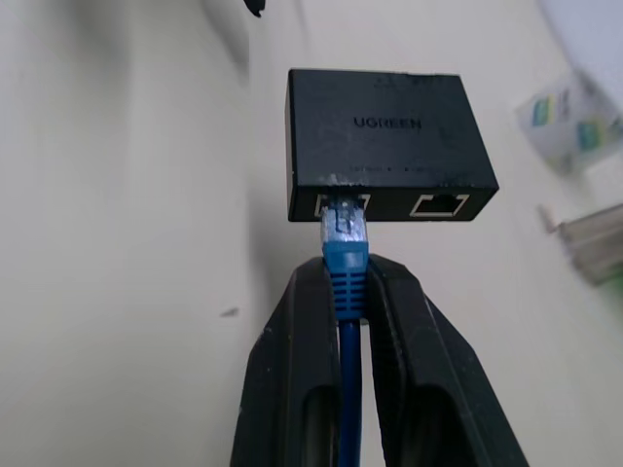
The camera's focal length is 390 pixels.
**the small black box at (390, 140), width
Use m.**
0.055 m

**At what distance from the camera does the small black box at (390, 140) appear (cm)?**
10.3 cm

